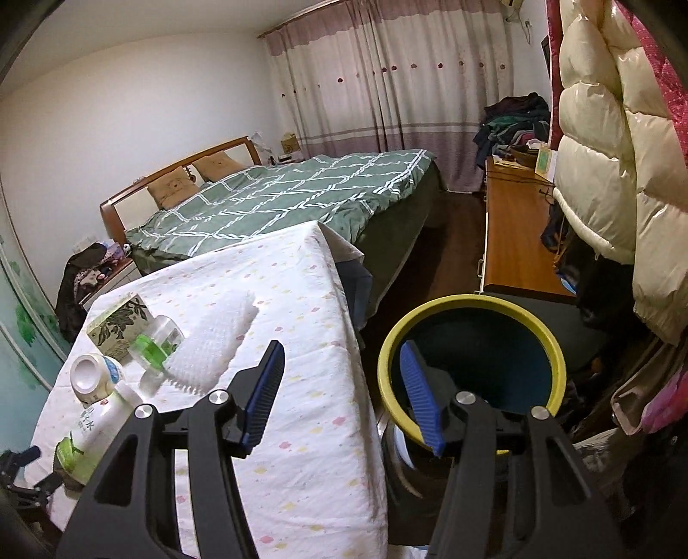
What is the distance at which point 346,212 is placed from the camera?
3.182 ft

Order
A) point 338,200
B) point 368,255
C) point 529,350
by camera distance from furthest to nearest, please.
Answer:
point 338,200 > point 368,255 > point 529,350

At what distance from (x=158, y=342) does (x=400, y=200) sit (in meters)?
1.229

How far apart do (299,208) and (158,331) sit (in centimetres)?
100.7

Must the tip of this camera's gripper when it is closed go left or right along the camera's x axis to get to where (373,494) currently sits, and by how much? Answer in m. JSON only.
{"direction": "right", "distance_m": 0.022}

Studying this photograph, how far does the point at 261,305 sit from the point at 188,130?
279.3 cm

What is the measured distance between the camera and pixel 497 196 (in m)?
0.959

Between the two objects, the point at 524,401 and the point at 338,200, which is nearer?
the point at 524,401

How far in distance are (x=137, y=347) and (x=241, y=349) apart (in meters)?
0.144

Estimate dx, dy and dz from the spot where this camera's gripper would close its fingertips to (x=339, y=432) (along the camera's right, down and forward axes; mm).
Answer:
(-3, 85, 59)

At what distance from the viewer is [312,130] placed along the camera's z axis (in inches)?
115.75

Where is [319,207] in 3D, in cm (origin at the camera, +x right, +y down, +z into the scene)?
(-9.6, -32.7, 112.9)

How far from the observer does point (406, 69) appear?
203.1 centimetres

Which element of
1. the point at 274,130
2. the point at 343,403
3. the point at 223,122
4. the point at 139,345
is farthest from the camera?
the point at 274,130

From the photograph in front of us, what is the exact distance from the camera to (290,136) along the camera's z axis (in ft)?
10.212

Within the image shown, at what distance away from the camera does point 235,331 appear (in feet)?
1.010

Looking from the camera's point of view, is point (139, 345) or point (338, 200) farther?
point (338, 200)

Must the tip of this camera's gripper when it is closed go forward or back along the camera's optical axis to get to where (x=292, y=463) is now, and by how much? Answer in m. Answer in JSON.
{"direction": "forward", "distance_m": 0.041}

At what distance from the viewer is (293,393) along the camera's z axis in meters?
0.228

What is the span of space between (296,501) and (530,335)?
334 mm

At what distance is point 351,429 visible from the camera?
0.191 m

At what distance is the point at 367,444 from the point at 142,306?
0.372 m

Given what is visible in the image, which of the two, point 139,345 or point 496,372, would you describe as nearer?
point 139,345

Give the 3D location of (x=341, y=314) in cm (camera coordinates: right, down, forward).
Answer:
(0.0, 4.0, 31.8)

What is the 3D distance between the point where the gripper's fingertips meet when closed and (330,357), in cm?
13.4

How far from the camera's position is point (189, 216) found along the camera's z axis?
1.772m

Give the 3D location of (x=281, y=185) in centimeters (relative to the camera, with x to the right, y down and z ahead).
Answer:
(-43.6, -69.5, 178.5)
